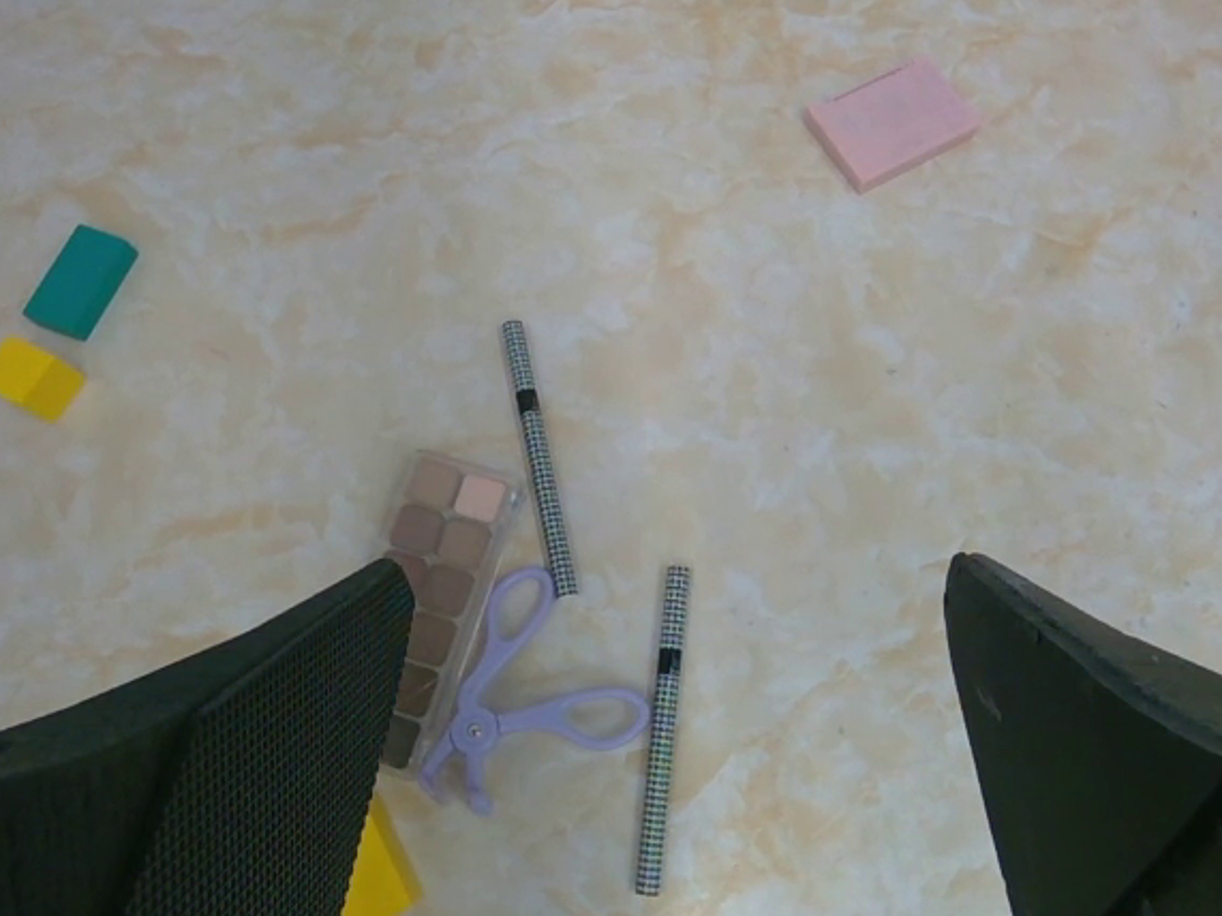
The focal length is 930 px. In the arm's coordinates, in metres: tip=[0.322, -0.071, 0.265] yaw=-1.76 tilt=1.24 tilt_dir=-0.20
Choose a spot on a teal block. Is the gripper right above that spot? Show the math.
Teal block: at (84, 277)
Spot straight below the gripper: (655, 722)
Error right in the picture ≈ -0.262 m
Error up in the picture ≈ 0.190 m
Picture right, in the arm's axes = (cos(yaw), sin(yaw)) = (cos(-1.76), sin(-1.76)) = (-0.188, -0.982)
Picture up, in the arm's axes = (-sin(yaw), cos(yaw)) = (0.982, -0.188)
Move = error right · picture right + error up · picture up = -0.262 · (-0.188, -0.982) + 0.190 · (0.982, -0.188) = (0.236, 0.222) m
Goal = tip + move = (0.322, -0.071) + (0.236, 0.222) = (0.558, 0.151) m
Distance to move = √(0.236² + 0.222²) = 0.324 m
Lined up (within 0.02 m)? 0.324 ≥ 0.02, so no
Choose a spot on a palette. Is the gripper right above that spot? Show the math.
Palette: at (456, 499)
Spot straight below the gripper: (655, 722)
Error right in the picture ≈ -0.088 m
Error up in the picture ≈ 0.093 m
Picture right, in the arm's axes = (cos(yaw), sin(yaw)) = (cos(-1.76), sin(-1.76)) = (-0.188, -0.982)
Picture up, in the arm's axes = (-sin(yaw), cos(yaw)) = (0.982, -0.188)
Move = error right · picture right + error up · picture up = -0.088 · (-0.188, -0.982) + 0.093 · (0.982, -0.188) = (0.108, 0.069) m
Goal = tip + move = (0.322, -0.071) + (0.108, 0.069) = (0.430, -0.002) m
Distance to move = √(0.108² + 0.069²) = 0.128 m
Lined up (within 0.02 m)? 0.128 ≥ 0.02, so no
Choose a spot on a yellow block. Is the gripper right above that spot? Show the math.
Yellow block: at (22, 373)
Spot straight below the gripper: (655, 722)
Error right in the picture ≈ -0.271 m
Error up in the picture ≈ 0.137 m
Picture right, in the arm's axes = (cos(yaw), sin(yaw)) = (cos(-1.76), sin(-1.76)) = (-0.188, -0.982)
Picture up, in the arm's axes = (-sin(yaw), cos(yaw)) = (0.982, -0.188)
Move = error right · picture right + error up · picture up = -0.271 · (-0.188, -0.982) + 0.137 · (0.982, -0.188) = (0.185, 0.240) m
Goal = tip + move = (0.322, -0.071) + (0.185, 0.240) = (0.507, 0.169) m
Distance to move = √(0.185² + 0.240²) = 0.303 m
Lined up (within 0.02 m)? 0.303 ≥ 0.02, so no
